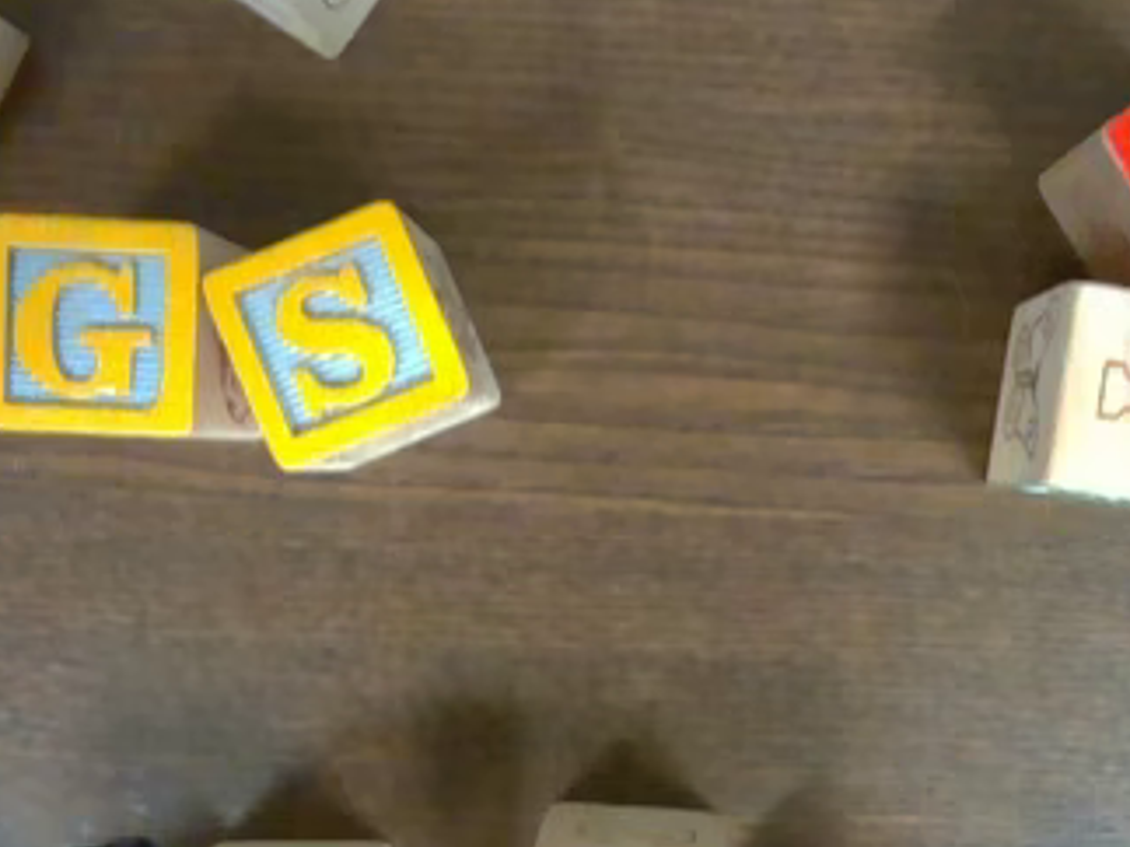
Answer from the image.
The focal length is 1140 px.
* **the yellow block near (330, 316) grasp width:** 3 centimeters.
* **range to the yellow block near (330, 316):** 16 centimeters.
